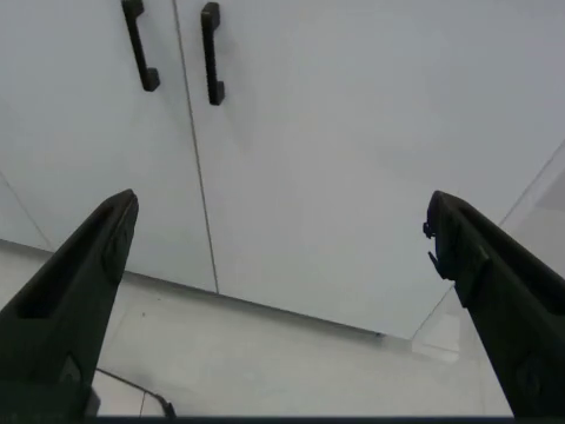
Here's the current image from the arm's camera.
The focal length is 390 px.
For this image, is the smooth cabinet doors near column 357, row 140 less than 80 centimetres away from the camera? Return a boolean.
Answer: True
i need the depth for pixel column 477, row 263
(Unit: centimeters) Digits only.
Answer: 9.5
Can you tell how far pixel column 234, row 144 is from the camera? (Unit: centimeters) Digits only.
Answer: 45.2
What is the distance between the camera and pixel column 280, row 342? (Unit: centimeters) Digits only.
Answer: 80.1
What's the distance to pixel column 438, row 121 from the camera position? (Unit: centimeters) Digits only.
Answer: 36.8
